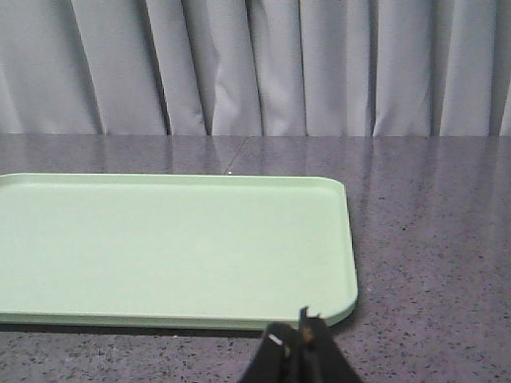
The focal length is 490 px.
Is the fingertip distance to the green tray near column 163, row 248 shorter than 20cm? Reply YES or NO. NO.
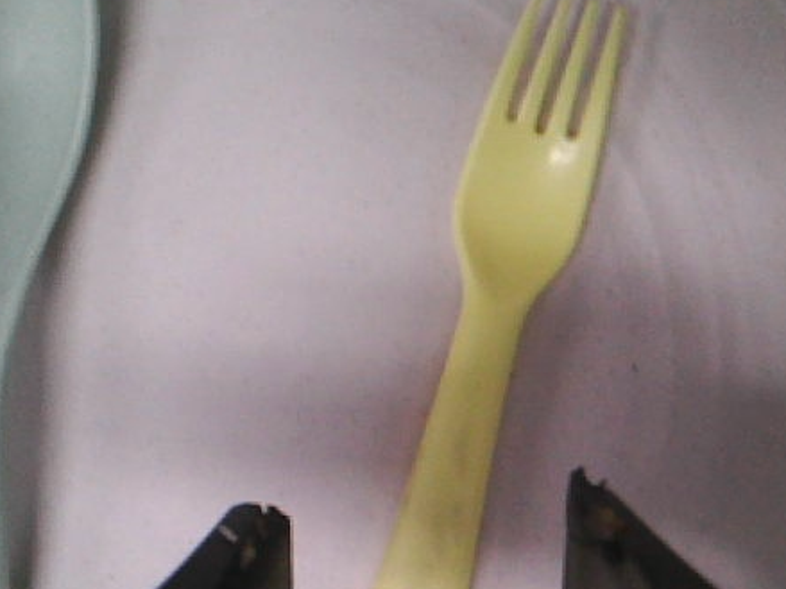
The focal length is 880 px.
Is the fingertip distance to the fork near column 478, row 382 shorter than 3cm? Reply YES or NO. NO.
